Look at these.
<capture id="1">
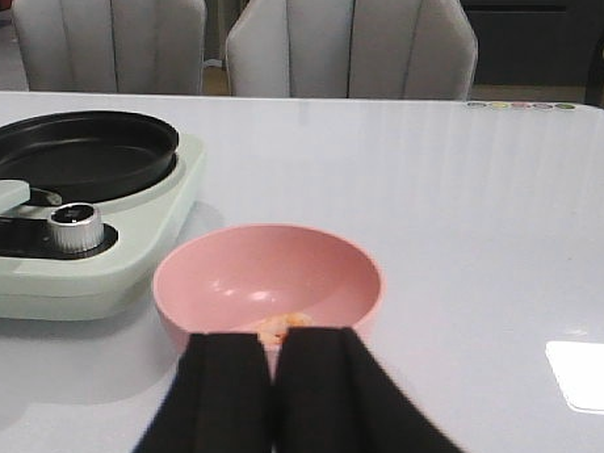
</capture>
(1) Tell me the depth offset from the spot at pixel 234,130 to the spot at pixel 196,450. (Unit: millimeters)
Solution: Something like -696 millimeters.
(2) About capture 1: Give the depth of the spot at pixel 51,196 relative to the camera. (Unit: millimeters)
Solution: Looks like 441 millimeters.
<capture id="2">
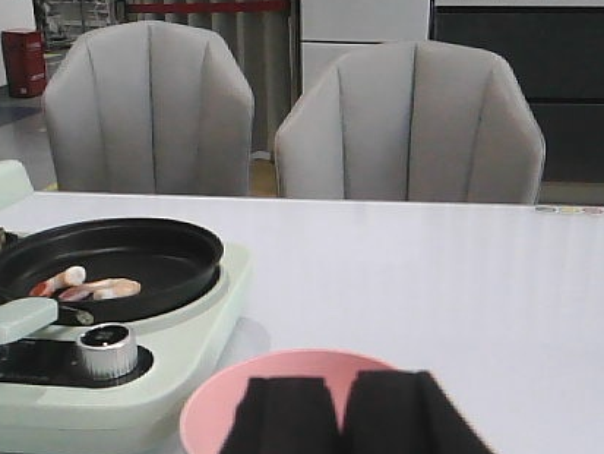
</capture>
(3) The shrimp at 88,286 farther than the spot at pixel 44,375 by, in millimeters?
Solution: 104 millimeters more distance.
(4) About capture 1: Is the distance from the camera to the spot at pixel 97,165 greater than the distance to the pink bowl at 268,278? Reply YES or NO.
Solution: YES
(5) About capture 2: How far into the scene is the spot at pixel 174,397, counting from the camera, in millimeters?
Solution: 401 millimeters, roughly.
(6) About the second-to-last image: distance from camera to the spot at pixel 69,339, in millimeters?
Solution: 411 millimeters or so.
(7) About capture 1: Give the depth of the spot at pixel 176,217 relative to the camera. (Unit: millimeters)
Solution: It's 456 millimeters away.
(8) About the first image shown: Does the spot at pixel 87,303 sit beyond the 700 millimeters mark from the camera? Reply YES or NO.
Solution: NO
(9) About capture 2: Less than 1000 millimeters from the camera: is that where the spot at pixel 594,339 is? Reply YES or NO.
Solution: YES
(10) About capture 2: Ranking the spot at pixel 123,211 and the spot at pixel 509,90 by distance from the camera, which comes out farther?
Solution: The spot at pixel 509,90 sits farther back.
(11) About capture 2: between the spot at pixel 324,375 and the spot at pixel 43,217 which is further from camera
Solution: The spot at pixel 43,217 sits farther back.
